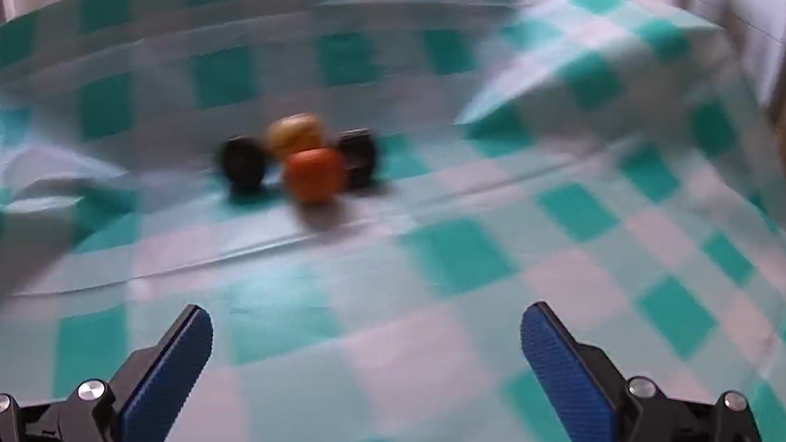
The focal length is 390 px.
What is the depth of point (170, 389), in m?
0.078
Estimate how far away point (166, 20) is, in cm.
29.2
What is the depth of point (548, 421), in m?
0.142
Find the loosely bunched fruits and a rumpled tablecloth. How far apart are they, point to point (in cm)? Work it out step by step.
Loosely bunched fruits: pixel (300, 158), depth ≈ 24.7 cm
Rumpled tablecloth: pixel (432, 226), depth ≈ 24.8 cm
Gap across the image ≈ 9.7 cm
Depth gap = 24.8 - 24.7 = 0.1 cm
Total distance = √(gap across the image² + depth gap²) = √(9.7² + 0.1²) = 9.7 cm
